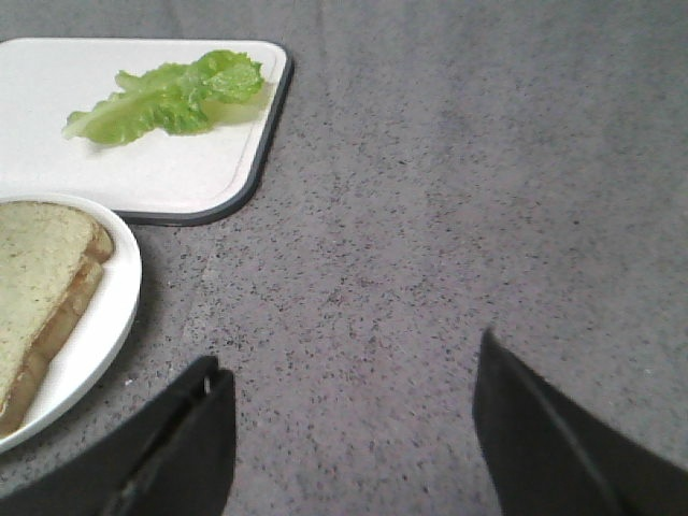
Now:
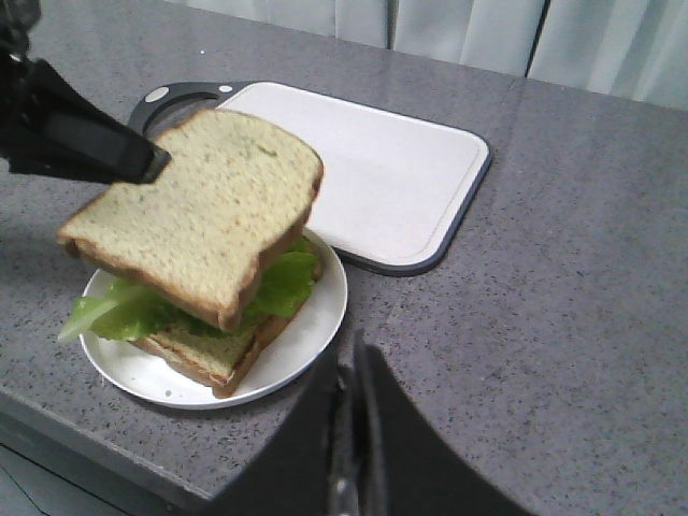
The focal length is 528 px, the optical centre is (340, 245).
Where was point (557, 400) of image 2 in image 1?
[399, 304]
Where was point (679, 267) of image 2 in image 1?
[498, 127]
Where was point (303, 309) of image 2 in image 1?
[96, 296]
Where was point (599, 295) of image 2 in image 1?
[424, 179]
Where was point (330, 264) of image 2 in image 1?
[117, 234]
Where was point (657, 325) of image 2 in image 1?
[485, 193]
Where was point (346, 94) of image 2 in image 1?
[116, 30]
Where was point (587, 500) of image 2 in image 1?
[445, 400]
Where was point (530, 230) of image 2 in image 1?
[346, 131]
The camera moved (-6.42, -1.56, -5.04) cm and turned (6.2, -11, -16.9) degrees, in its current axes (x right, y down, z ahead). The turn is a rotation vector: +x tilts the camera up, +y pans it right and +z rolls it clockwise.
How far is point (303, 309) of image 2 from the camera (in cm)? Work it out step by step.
In image 1: (96, 296)
Lens distortion: small
With the camera's turn undone = (96, 296) rotated by (-6.2, 11, 16.9) degrees = (196, 293)
Shift in x = 196 - 303 = -107 px
Pixels from centre = 196 - 340 = -144 px
Depth = (focal length * move right - pixels from centre * move ahead) / shift = (528 * (-6.42) - (-144) * (-5.04)) / (-107) = (-3389.76 - 725.76) / (-107) = -4115.52 / (-107) = 38.5 cm
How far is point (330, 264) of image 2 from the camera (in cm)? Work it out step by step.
In image 1: (117, 234)
Lens distortion: small
With the camera's turn undone = (117, 234) rotated by (-6.2, 11, 16.9) degrees = (232, 243)
Shift in x = 232 - 330 = -98 px
Pixels from centre = 232 - 340 = -108 px
Depth = (focal length * move right - pixels from centre * move ahead) / shift = (528 * (-6.42) - (-108) * (-5.04)) / (-98) = (-3389.76 - 544.32) / (-98) = -3934.08 / (-98) = 40.1 cm
